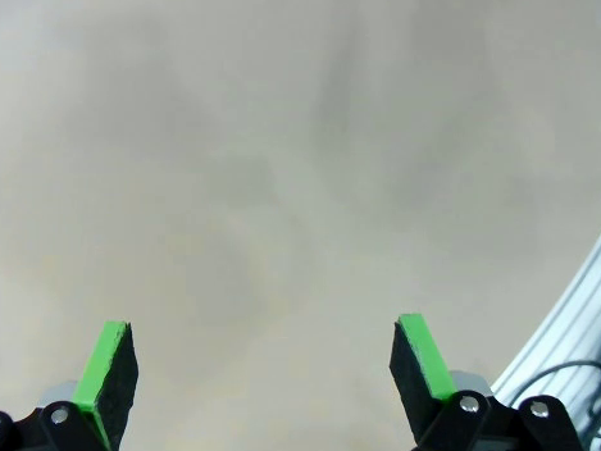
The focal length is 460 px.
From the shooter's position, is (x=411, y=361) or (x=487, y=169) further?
(x=487, y=169)

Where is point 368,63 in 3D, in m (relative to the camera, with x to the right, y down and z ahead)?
(0.051, -0.117, 0.321)

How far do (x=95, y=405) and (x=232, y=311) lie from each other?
0.229m

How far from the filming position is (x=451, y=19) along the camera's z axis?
0.325 meters

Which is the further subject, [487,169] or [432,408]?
[487,169]

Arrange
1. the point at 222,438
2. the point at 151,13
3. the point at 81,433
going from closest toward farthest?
1. the point at 81,433
2. the point at 151,13
3. the point at 222,438

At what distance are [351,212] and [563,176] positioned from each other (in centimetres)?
18.4

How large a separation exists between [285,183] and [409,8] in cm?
16.5

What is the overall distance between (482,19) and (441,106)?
85 mm

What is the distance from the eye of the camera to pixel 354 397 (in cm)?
33.8

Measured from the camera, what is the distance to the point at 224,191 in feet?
1.046

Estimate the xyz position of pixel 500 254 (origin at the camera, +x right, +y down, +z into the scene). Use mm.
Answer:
(156, 24, 340)

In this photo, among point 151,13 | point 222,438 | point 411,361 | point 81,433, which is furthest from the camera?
point 222,438

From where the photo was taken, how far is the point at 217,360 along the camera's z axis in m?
0.327

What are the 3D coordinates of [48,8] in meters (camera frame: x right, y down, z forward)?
(-0.195, -0.169, 0.296)

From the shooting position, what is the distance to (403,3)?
32.0 centimetres

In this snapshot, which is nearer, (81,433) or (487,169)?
(81,433)

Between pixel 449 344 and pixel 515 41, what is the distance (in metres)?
0.246

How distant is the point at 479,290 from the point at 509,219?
5.9 centimetres

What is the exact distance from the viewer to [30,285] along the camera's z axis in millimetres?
310

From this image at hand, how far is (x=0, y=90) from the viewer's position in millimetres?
297

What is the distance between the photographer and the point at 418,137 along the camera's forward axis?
328mm

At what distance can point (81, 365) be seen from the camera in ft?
1.041
